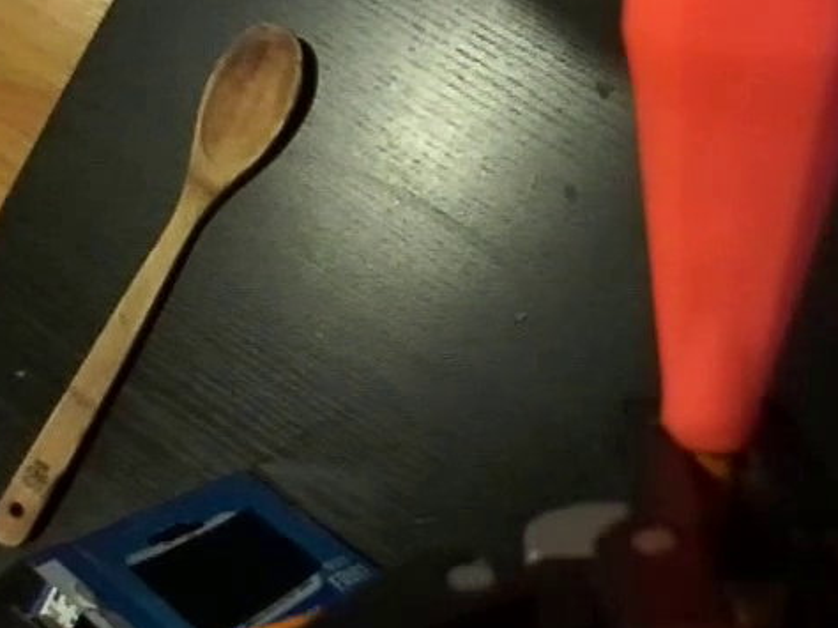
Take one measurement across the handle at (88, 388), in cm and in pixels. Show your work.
Real size ≈ 20.8 cm
Endpoints: (0, 543), (201, 192)
Size in pixels = √((201 - 0)² + (543 - 192)²) = 404 px
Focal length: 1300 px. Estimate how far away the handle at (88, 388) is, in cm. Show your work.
Depth = focal length · real size / size in pixels = 1300 · 20.8 / 404 = 66.9 cm
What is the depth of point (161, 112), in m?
0.655
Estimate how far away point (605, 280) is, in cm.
60.7
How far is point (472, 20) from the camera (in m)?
0.622
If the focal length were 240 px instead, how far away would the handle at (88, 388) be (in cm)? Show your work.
Depth = focal length · real size / size in pixels = 240 · 20.8 / 404 = 12.4 cm
